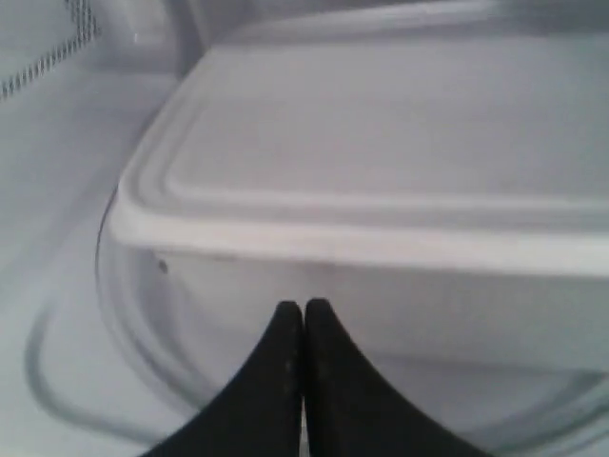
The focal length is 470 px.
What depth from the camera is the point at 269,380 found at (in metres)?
0.08

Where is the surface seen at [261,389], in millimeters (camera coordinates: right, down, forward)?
(-7, 30, 77)

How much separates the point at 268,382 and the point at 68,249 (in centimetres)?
18.7

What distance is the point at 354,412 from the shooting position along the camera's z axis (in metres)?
0.07

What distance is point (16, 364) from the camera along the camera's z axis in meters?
0.19

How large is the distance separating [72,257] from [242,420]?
0.19 m

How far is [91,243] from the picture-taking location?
9.17 inches

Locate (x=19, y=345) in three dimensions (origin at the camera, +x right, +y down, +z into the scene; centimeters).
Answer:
(-11.7, 5.7, 19.5)

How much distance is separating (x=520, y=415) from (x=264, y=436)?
112 mm

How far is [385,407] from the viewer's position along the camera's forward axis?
0.07 metres

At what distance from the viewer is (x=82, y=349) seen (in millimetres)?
188

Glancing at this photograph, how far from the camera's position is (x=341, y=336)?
96 mm

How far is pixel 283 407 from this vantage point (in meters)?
0.07

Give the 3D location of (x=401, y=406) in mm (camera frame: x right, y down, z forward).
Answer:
(15, 30, 73)

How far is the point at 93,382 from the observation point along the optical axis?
17.6 cm
